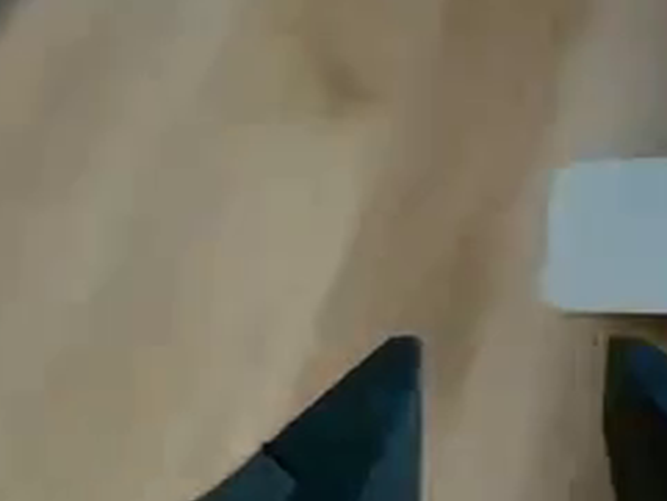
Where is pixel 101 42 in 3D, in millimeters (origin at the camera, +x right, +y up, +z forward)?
(-50, 46, 204)

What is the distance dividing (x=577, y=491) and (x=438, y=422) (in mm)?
26

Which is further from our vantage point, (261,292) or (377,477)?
(261,292)

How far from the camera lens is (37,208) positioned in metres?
0.184

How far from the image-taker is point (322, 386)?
0.161 m

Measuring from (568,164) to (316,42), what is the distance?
2.45 inches

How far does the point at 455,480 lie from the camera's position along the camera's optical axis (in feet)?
0.494

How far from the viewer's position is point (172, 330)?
16.8 cm

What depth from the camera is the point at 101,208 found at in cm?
18.3

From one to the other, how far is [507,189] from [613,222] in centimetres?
2.2

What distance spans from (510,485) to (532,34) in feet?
0.332

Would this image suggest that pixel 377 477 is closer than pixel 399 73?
Yes

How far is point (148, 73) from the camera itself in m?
0.199

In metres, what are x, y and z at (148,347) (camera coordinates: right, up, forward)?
(-0.033, -0.017, 0.167)

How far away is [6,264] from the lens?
17.8 centimetres

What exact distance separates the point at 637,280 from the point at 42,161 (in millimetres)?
120

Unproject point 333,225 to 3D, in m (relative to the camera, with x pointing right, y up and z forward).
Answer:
(0.001, 0.005, 0.176)

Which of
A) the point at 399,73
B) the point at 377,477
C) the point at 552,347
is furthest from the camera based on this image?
the point at 399,73

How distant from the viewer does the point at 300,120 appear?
190 millimetres

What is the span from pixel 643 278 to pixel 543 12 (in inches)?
2.80

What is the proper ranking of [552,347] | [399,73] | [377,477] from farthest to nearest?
[399,73] → [552,347] → [377,477]

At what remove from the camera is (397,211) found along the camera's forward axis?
0.177 meters
